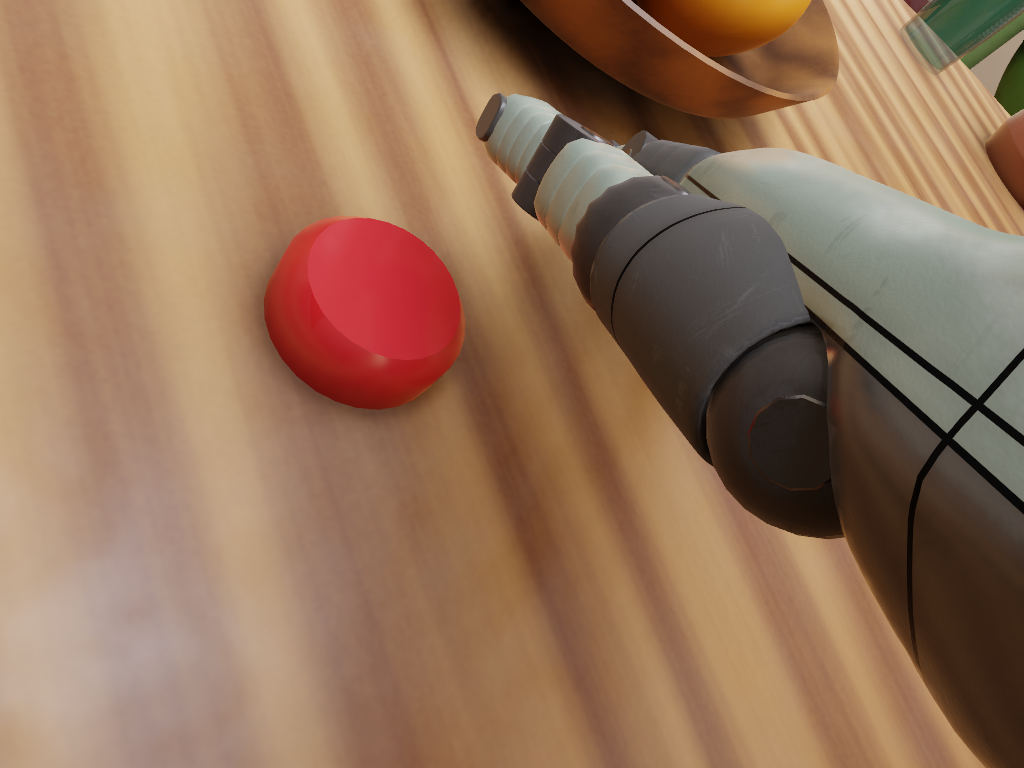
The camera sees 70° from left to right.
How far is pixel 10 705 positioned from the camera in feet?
0.428

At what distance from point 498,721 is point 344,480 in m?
0.071

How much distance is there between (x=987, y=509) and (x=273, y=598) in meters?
0.143

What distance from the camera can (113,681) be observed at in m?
0.140

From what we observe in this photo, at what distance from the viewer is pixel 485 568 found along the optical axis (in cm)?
19.7

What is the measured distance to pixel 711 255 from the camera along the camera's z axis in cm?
10.6

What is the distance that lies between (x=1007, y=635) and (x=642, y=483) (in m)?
0.183

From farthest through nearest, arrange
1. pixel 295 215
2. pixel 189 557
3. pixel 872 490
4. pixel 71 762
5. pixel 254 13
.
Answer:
pixel 254 13
pixel 295 215
pixel 189 557
pixel 71 762
pixel 872 490

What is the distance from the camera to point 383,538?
0.184 metres

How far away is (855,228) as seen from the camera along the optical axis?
0.094 metres

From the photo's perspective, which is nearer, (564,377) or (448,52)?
(564,377)

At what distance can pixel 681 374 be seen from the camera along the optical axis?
102 millimetres

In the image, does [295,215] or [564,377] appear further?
[564,377]

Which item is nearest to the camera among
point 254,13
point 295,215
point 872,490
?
point 872,490

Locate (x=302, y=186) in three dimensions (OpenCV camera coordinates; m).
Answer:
(-0.063, -0.059, 0.220)

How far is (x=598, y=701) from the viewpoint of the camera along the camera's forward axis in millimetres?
198

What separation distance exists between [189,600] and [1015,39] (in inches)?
114.16

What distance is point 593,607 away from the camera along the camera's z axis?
21.1 cm

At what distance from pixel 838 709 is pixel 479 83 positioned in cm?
26.7

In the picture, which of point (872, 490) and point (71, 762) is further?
point (71, 762)

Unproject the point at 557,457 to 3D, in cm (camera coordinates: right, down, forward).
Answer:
(1.4, 2.3, 22.9)

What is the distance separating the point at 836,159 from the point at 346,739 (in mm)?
463

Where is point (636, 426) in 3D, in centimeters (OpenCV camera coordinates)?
(4.4, 1.5, 25.5)
